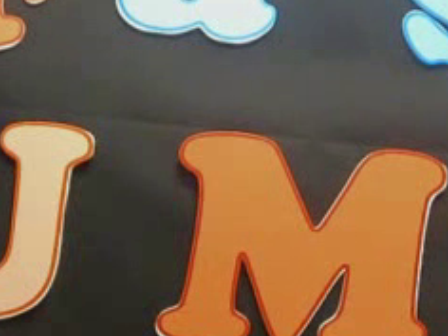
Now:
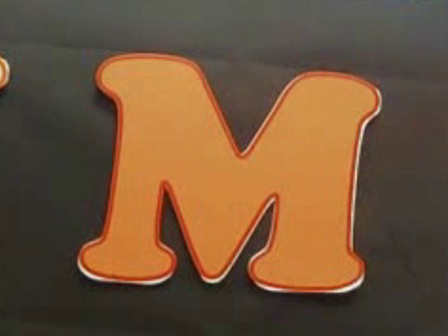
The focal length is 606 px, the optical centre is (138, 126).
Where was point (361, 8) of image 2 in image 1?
[429, 85]
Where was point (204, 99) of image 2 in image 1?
[281, 176]
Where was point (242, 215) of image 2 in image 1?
[313, 285]
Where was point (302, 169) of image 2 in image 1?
[372, 242]
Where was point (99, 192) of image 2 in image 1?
[179, 262]
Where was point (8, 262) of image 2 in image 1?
[87, 325]
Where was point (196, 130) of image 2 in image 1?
[273, 204]
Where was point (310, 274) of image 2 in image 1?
out of view
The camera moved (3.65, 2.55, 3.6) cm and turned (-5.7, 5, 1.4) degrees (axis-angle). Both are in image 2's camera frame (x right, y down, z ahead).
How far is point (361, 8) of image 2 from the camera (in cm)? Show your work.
Same point in image 1: (429, 85)
Lens distortion: too large to triangulate
Depth by eye ≈ 74.3 cm
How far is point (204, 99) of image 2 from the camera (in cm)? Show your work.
Same point in image 1: (281, 176)
Lens distortion: too large to triangulate
Depth by eye ≈ 73.3 cm
